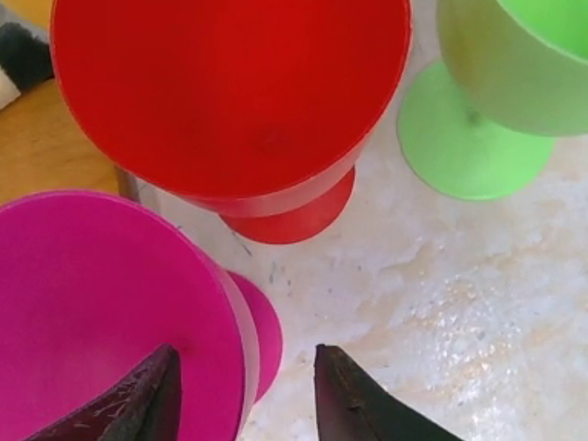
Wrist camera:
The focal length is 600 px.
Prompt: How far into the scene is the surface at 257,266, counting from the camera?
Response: 29.8cm

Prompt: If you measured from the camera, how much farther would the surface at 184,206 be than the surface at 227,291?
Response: 16.0cm

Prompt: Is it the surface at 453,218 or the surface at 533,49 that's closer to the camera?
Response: The surface at 533,49

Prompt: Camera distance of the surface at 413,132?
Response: 30.2cm

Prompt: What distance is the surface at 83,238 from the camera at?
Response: 15.3cm

